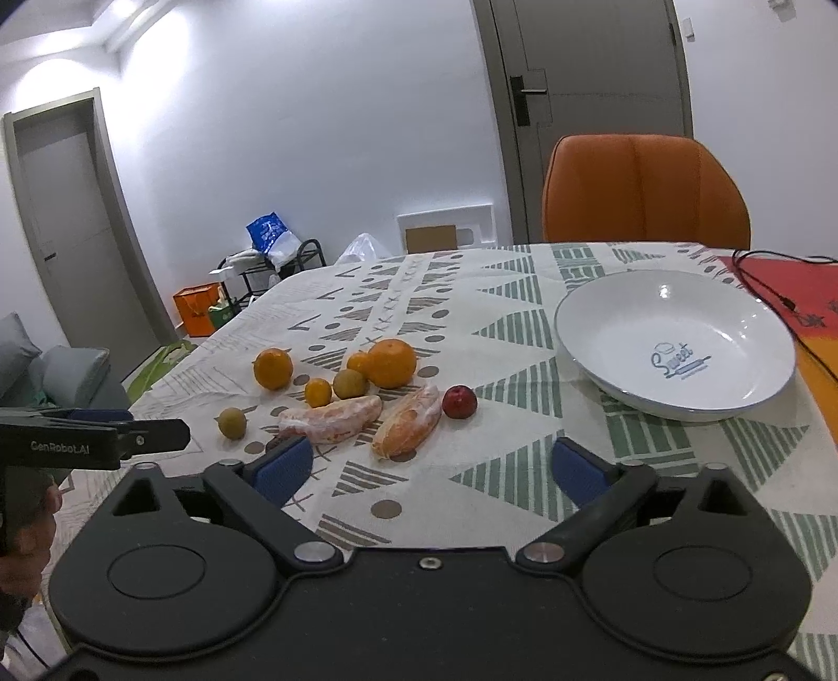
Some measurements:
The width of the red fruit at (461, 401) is 2.5 cm.
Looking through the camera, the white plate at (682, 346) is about 28.9 cm away.
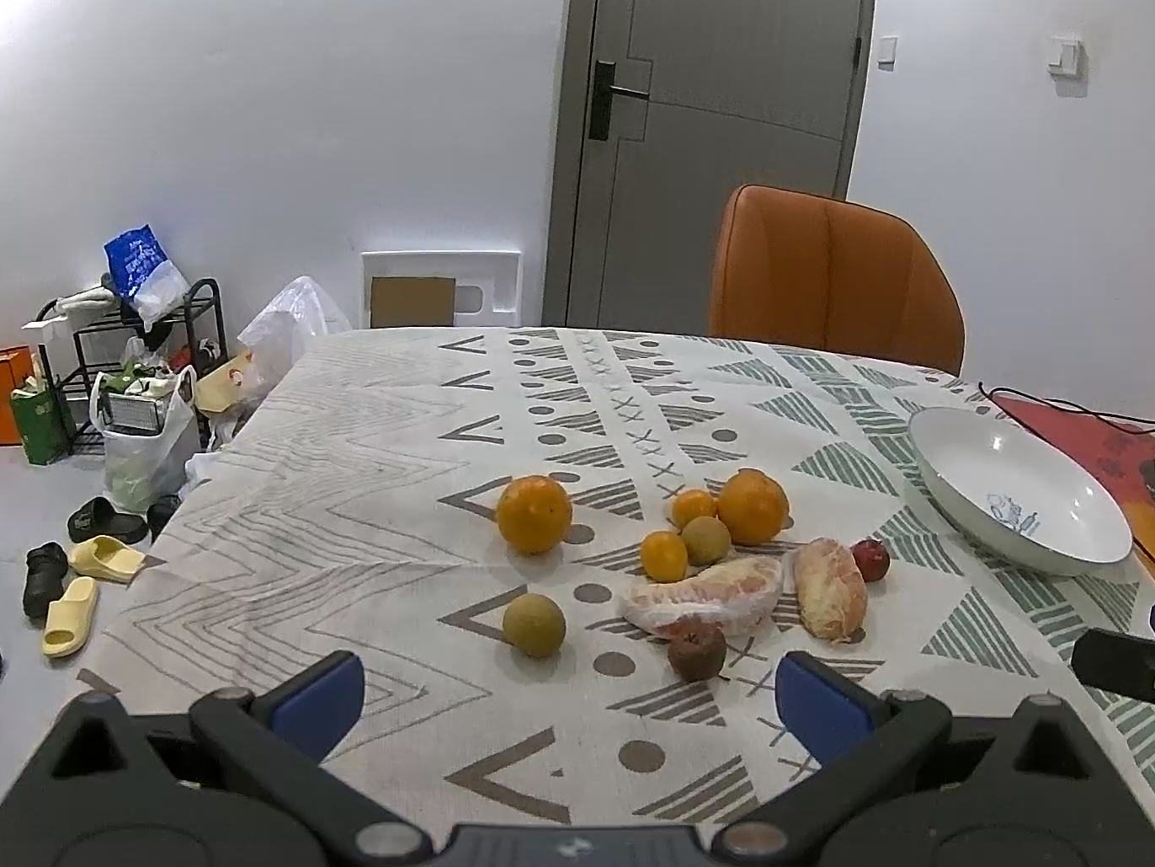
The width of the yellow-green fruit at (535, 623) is 2.8 cm.
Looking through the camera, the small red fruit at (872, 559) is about 32.4 cm away.
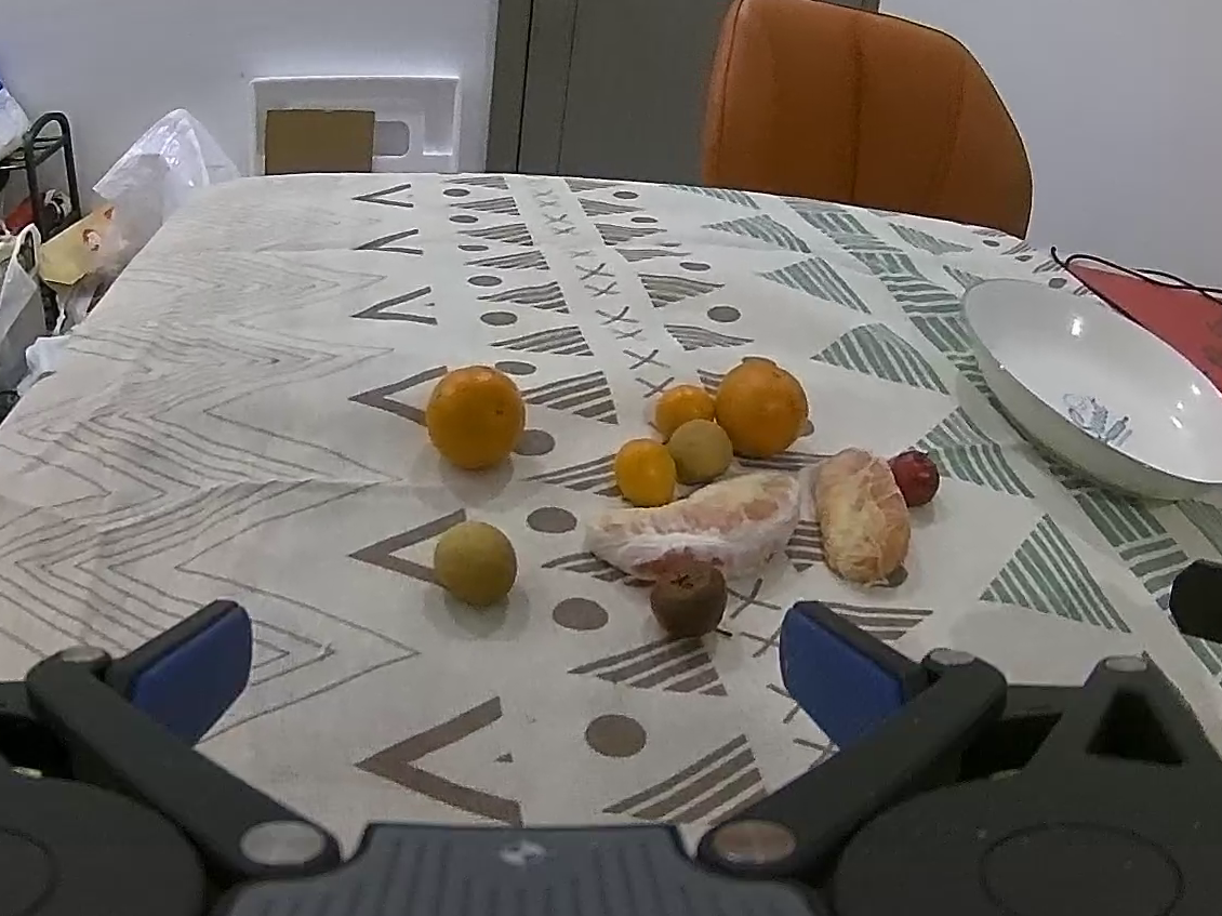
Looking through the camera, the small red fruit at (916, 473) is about 31.8 cm away.
